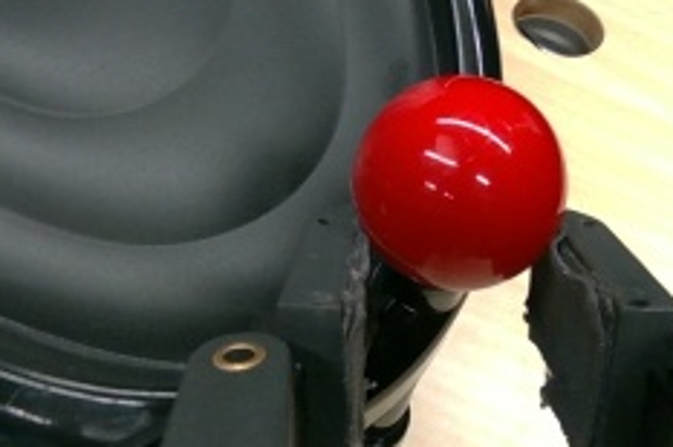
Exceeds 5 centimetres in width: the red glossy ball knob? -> No.
